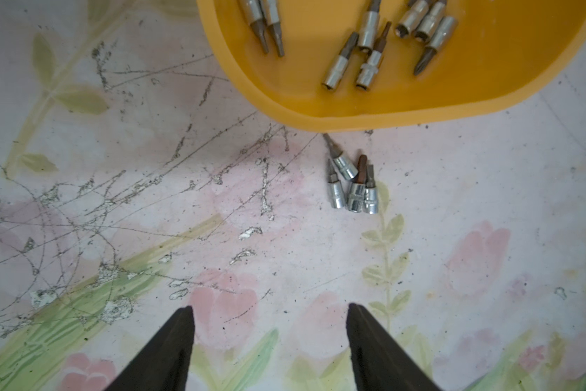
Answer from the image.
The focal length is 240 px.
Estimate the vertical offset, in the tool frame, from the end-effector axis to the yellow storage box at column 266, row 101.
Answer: In the wrist camera image, the vertical offset of the yellow storage box at column 266, row 101 from the gripper's pointing line is 7.4cm up.
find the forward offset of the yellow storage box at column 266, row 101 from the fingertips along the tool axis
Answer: Counting only the direction the gripper points, the yellow storage box at column 266, row 101 is ahead of the jaw tips by 3.3cm.
